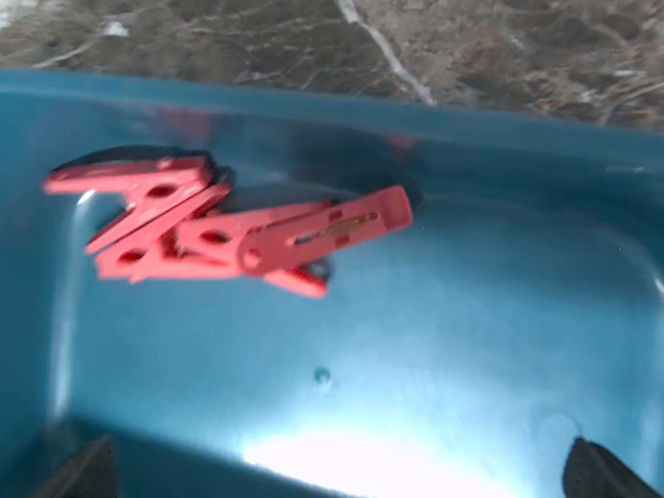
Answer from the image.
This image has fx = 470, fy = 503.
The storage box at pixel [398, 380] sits 69 mm from the gripper's fingertips.
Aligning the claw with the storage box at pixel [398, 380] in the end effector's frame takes 20 mm right and 37 mm down.
